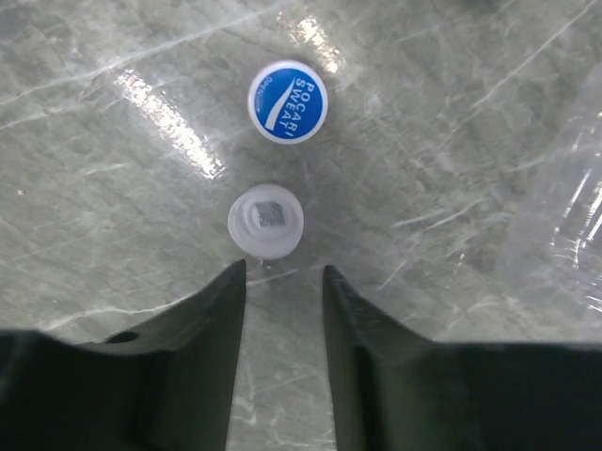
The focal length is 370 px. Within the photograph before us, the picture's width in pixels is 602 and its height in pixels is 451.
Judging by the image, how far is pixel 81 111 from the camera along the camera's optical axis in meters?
0.143

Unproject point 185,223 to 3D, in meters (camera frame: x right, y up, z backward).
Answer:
(-0.050, 0.002, -0.163)

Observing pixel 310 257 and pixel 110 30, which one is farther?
pixel 310 257

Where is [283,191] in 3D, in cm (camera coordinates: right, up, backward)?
(-0.7, 1.6, -15.8)

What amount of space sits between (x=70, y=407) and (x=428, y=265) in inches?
6.38

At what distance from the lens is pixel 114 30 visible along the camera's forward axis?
0.133 m

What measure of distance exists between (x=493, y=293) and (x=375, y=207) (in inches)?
3.15

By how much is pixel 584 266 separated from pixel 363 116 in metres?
0.137

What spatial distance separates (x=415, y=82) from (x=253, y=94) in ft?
0.212

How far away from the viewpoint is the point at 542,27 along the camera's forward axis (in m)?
0.140

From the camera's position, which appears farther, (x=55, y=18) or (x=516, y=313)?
(x=516, y=313)

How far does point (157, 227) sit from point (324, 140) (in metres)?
0.082

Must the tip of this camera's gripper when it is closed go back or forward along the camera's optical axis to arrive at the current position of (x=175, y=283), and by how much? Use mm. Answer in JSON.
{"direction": "forward", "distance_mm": 25}

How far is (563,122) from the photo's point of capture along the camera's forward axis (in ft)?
0.505

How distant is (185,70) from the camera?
0.139 meters

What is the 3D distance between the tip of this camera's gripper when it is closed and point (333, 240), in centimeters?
3.2

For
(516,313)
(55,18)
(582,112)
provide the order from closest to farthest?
(55,18) < (582,112) < (516,313)

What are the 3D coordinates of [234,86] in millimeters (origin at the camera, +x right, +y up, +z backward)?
(-25, 55, -142)

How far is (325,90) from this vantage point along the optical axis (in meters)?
0.145

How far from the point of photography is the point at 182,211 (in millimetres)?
161

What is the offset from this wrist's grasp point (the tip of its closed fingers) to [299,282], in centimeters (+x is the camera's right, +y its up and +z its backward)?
(0.6, -0.8, -2.8)

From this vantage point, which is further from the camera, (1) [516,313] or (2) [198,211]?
(1) [516,313]

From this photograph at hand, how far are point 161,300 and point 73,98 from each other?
3.74 inches

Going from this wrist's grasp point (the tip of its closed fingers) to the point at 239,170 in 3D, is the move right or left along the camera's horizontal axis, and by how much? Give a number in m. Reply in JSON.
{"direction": "left", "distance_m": 0.019}

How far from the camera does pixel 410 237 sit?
17.1 cm

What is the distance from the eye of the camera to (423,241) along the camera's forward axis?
0.565 ft

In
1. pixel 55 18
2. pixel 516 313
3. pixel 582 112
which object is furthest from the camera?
pixel 516 313
